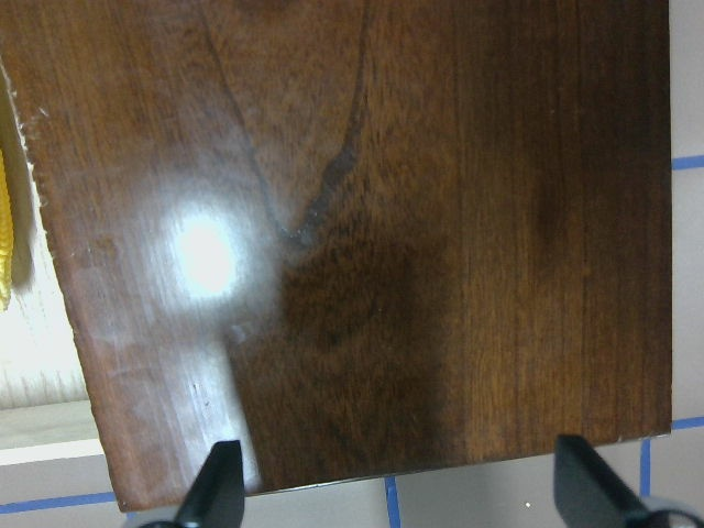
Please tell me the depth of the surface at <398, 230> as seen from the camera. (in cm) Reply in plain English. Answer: That's 21.0 centimetres.
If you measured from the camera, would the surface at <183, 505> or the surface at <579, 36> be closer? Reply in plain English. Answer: Looks like the surface at <183, 505>.
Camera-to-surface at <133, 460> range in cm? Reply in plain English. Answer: Estimated at 22.7 centimetres.
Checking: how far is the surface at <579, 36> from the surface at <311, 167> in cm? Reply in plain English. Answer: Straight line: 11.5 centimetres.
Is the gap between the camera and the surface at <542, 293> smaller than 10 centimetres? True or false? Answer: False.
